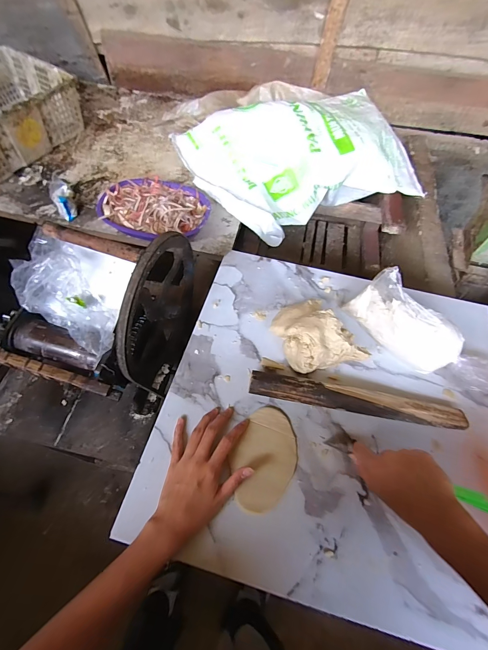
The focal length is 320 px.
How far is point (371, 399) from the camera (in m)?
0.446
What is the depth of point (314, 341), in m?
0.469
